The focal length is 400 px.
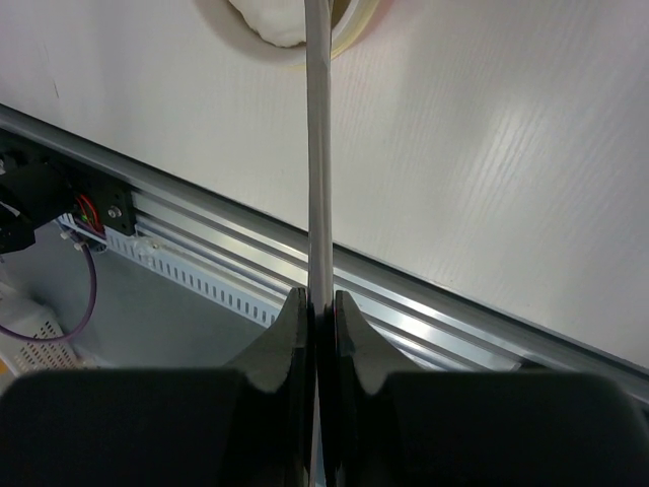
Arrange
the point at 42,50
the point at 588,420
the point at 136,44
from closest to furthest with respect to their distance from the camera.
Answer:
the point at 588,420, the point at 136,44, the point at 42,50

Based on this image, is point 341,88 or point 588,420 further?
point 341,88

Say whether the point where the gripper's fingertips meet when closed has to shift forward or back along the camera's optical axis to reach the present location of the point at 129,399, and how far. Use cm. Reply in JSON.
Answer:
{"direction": "back", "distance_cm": 11.7}

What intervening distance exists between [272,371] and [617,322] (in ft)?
0.938

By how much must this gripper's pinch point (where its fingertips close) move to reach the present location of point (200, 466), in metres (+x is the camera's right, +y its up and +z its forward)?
(-0.009, 0.001, -0.116)

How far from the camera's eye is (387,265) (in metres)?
0.327

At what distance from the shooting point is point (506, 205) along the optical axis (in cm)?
25.7

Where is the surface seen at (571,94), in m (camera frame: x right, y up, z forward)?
(0.129, 0.081, 0.208)

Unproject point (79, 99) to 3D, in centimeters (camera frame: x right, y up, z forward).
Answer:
(-23.7, 14.1, 37.3)

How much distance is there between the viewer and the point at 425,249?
0.302 metres

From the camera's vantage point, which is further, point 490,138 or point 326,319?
point 490,138

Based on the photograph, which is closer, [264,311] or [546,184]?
[546,184]

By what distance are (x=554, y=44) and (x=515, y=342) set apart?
213mm

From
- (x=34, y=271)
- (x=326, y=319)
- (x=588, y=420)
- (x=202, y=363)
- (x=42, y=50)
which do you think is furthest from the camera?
(x=34, y=271)

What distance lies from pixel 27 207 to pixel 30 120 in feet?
0.356

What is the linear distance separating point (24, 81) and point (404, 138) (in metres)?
0.390

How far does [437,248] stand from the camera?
29.7 centimetres

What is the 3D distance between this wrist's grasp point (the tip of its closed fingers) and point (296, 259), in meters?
0.219

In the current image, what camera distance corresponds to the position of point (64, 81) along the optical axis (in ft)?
1.211

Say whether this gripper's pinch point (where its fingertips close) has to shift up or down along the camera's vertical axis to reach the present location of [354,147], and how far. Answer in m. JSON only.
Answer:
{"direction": "up", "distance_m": 0.090}

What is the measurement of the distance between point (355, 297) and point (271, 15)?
0.769ft

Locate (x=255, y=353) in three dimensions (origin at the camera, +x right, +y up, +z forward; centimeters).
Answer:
(-1.6, -2.3, 8.8)

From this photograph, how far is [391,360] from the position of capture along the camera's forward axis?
0.082m

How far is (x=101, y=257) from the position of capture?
521 millimetres

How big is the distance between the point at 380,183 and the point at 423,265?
0.245 ft

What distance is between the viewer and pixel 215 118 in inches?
12.47

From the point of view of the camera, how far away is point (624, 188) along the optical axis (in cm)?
22.2
